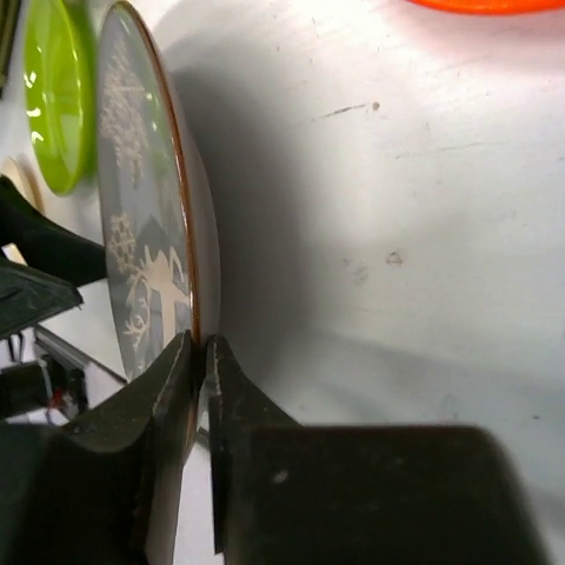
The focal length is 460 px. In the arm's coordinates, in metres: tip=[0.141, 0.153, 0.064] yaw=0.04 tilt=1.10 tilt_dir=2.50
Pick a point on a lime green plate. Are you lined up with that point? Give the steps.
Lime green plate: pixel (59, 46)
Where the gripper would land if it went straight down: (200, 340)
Offset right in the picture ≈ -0.272 m
Offset up in the picture ≈ 0.135 m
Picture right, in the arm's axes = (cos(yaw), sin(yaw)) = (cos(0.04), sin(0.04)) = (0.999, 0.040)
Picture up, in the arm's axes = (-sin(yaw), cos(yaw)) = (-0.040, 0.999)
Move = offset right × picture right + offset up × picture up = -0.272 × (0.999, 0.040) + 0.135 × (-0.040, 0.999) = (-0.277, 0.124) m
Goal = tip + move = (0.141, 0.153) + (-0.277, 0.124) = (-0.136, 0.277) m
Length of the move = √((-0.277)² + 0.124²) = 0.303 m
Lined up (within 0.02 m)? 0.303 ≥ 0.02, so no
